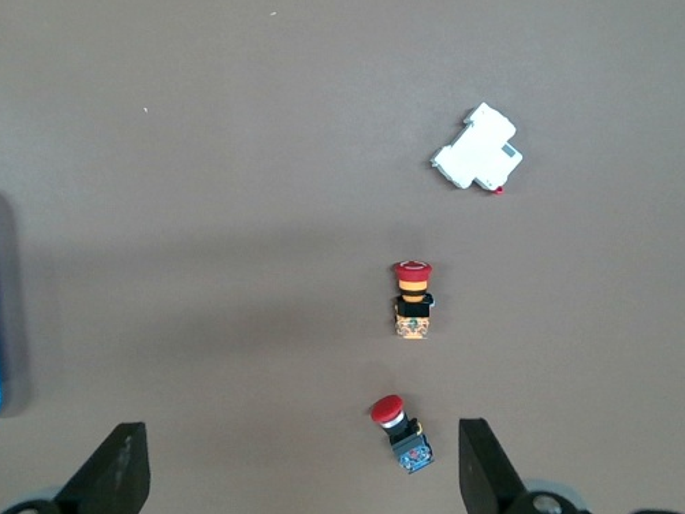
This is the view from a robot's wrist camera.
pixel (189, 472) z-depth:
617 millimetres.
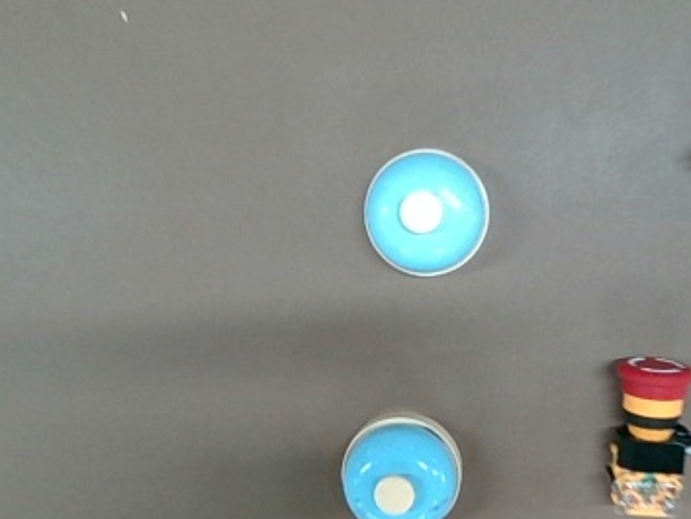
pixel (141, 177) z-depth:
425 millimetres.
